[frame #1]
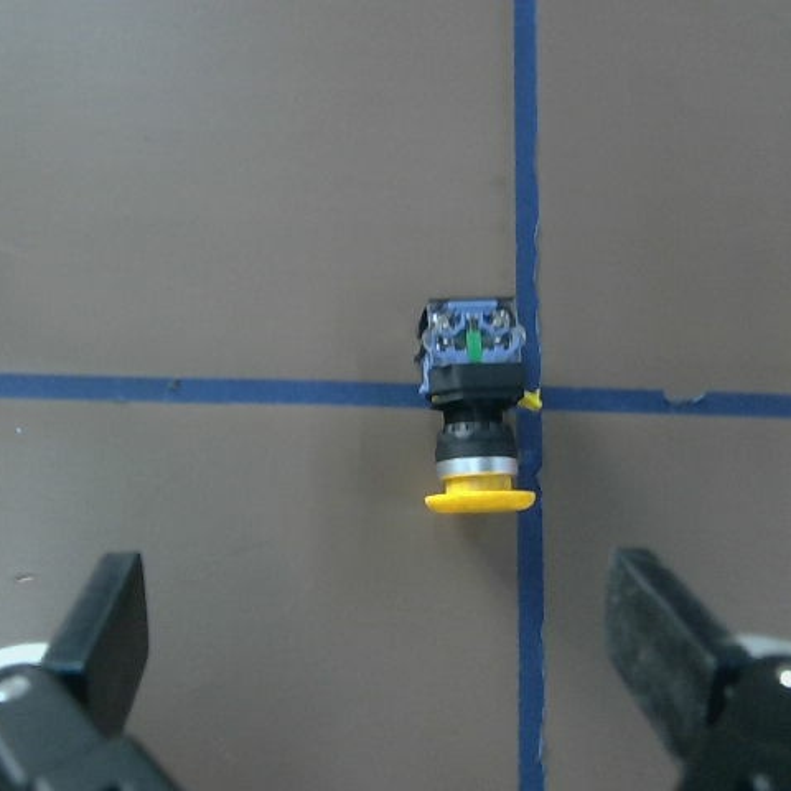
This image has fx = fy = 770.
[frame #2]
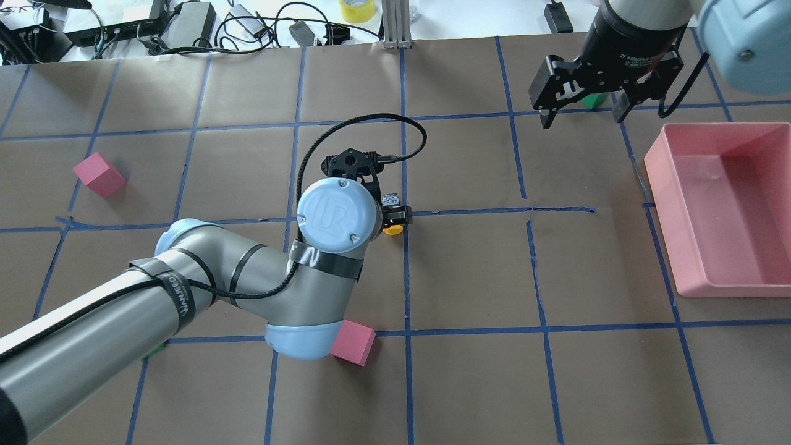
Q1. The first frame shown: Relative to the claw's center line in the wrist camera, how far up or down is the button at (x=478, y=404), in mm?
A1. 10 up

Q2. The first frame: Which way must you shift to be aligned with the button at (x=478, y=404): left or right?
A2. right

